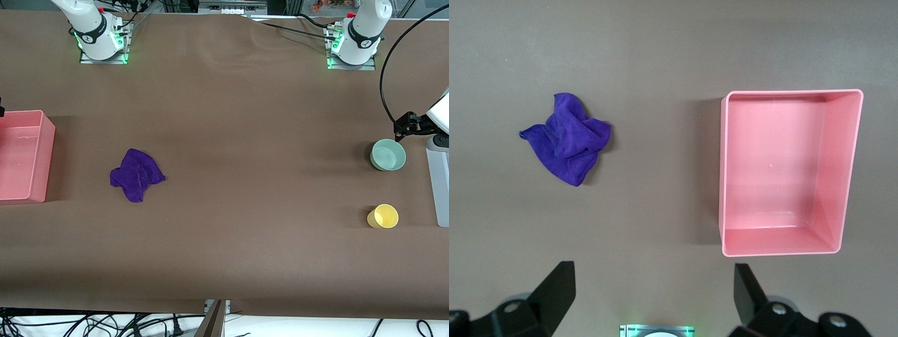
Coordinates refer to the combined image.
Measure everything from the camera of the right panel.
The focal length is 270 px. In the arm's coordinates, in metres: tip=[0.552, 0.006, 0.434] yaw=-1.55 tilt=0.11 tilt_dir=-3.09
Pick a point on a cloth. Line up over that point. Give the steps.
Cloth: at (567, 146)
Going straight down, the gripper lands at: (667, 151)
Offset right in the image ≈ -0.198 m
Offset up in the image ≈ 0.019 m
Image right, in the arm's axes = (cos(yaw), sin(yaw)) = (cos(-1.55), sin(-1.55)) = (0.021, -1.000)
Image up, in the arm's axes = (-sin(yaw), cos(yaw)) = (1.000, 0.021)
Move = offset right · image right + offset up · image up = -0.198 · (0.021, -1.000) + 0.019 · (1.000, 0.021) = (0.015, 0.198) m
New position = tip + move = (0.552, 0.006) + (0.015, 0.198) = (0.567, 0.204) m
Distance to move = √(0.015² + 0.198²) = 0.199 m
Lined up before moving (within 0.02 m)? 0.199 ≥ 0.02, so no
